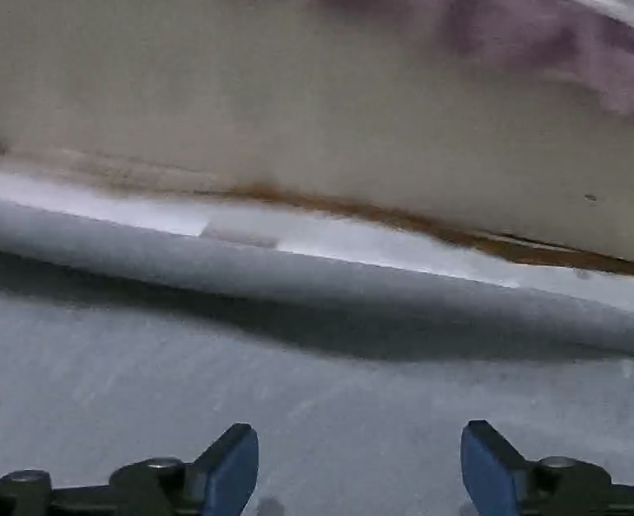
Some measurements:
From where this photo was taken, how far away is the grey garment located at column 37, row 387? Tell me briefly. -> Looks like 21.5 centimetres.
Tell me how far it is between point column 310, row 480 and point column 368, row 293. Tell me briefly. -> roughly 8.2 centimetres
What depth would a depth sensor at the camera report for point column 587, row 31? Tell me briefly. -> That's 27.8 centimetres.
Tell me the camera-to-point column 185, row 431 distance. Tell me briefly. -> It's about 20.4 centimetres away.
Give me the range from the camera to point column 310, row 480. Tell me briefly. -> Maybe 19.4 centimetres.
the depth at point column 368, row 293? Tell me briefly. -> I'd estimate 24.6 centimetres.
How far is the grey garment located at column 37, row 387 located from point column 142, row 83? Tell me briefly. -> About 24.5 centimetres, straight-line.
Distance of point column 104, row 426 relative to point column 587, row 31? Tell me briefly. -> Estimated: 28.7 centimetres.
